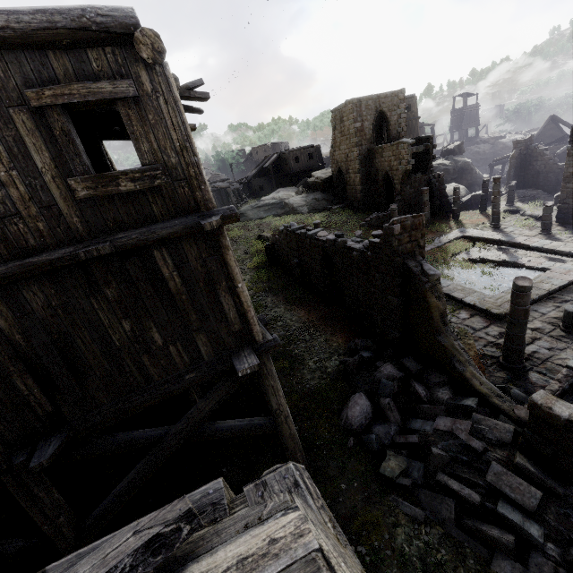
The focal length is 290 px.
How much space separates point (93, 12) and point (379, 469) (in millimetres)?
10554

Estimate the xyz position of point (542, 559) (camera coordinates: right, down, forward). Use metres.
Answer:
(4.88, 5.20, 5.47)

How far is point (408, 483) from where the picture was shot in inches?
271

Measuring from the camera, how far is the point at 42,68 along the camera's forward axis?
3.80 metres

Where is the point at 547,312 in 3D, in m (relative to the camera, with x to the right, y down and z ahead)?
(11.38, 1.15, 12.49)

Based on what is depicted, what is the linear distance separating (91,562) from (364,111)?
33.0m

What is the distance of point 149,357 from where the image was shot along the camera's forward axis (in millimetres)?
5293

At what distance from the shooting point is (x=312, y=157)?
4341cm

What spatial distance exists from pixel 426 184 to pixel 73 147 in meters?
29.0

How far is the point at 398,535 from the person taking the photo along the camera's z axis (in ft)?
20.5

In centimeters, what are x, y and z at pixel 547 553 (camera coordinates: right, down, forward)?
(501, 513, 550)

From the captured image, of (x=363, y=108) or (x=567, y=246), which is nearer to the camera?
(x=567, y=246)

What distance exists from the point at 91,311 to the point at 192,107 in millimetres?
6215

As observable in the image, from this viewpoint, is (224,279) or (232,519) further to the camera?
(224,279)

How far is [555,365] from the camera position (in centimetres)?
989

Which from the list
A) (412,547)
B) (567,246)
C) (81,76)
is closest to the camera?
(81,76)

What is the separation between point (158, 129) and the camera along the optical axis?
14.6ft

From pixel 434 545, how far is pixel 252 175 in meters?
45.8

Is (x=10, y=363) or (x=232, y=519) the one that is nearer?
(x=232, y=519)

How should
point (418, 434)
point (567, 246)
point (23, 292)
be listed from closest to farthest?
point (23, 292) < point (418, 434) < point (567, 246)

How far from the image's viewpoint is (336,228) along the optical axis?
1057 inches

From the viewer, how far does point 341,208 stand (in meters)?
32.2

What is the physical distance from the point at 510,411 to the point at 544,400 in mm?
1682
